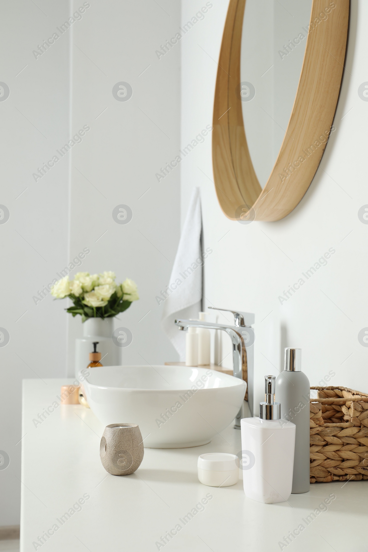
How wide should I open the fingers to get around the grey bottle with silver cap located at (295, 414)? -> 0.04 m.
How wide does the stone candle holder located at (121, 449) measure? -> 0.07 m.
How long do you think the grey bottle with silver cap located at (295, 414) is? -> 0.21 m.
